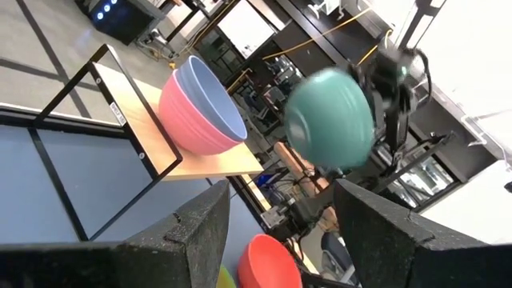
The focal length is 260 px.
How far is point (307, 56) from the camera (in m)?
3.434
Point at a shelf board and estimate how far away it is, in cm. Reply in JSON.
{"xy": [235, 162], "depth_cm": 53.3}
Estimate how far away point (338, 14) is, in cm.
341.1
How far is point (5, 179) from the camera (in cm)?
31.4
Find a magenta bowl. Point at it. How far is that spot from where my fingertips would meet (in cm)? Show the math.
Where the fingertips would meet: pixel (282, 191), depth ≈ 11.0 cm
Magenta bowl: pixel (190, 130), depth ≈ 34.6 cm
Ahead = object depth - fingertip depth = 34.6 - 11.0 = 23.6 cm
Right of the fingertips ≈ -10.0 cm
Down from the fingertips ≈ -4.0 cm
Distance = √(ahead² + right² + down²) = √(23.6² + (-10.0)² + (-4.0)²) = 25.9 cm
